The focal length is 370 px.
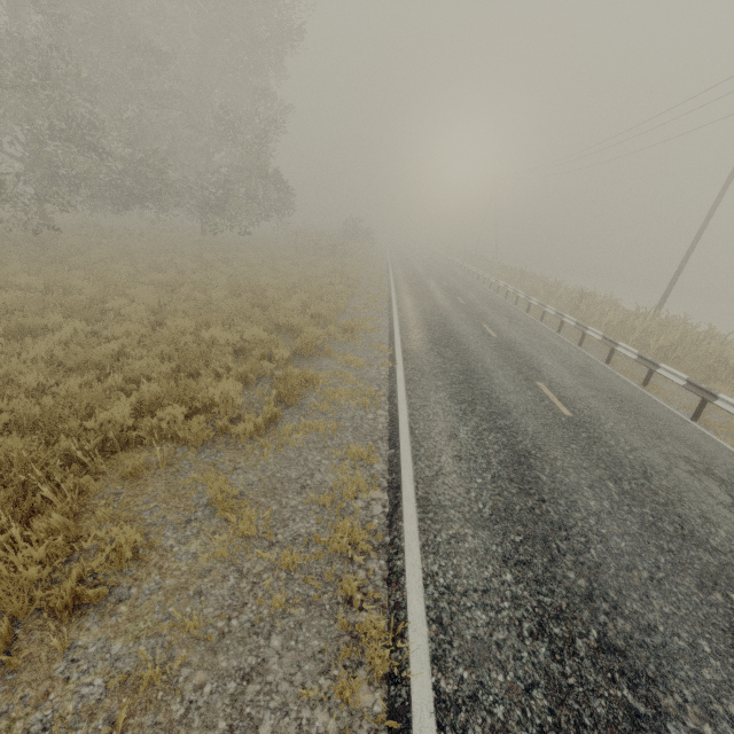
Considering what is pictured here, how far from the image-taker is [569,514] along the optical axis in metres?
4.93

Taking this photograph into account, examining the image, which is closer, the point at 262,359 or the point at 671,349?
the point at 262,359

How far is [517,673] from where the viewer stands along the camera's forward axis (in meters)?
3.05

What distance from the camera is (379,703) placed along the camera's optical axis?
9.40 ft

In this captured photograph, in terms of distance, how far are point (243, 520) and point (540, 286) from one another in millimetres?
26037

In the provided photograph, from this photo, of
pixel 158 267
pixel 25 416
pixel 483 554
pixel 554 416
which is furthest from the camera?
pixel 158 267

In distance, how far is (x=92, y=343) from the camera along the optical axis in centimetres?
796

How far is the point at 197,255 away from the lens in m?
19.5

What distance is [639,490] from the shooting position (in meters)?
5.68

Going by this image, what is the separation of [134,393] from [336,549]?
4171 millimetres

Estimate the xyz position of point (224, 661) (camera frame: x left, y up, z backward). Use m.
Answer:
(1.16, -2.40, -2.99)

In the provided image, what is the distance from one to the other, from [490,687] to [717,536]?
429cm

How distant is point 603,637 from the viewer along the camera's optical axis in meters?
3.42

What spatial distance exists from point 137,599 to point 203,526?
91 centimetres

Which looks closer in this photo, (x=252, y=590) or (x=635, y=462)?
(x=252, y=590)

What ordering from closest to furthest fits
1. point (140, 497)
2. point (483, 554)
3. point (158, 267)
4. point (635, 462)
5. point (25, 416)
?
point (483, 554) < point (140, 497) < point (25, 416) < point (635, 462) < point (158, 267)

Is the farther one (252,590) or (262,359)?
(262,359)

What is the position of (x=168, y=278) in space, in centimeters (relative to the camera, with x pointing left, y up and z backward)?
(724, 323, -1335)

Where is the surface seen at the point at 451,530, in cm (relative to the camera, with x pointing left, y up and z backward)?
(-102, -197, -443)

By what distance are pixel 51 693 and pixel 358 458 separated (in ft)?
12.7

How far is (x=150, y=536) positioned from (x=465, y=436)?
4.83 meters

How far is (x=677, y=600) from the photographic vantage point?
3.90 meters

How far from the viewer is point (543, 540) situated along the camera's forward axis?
444 centimetres
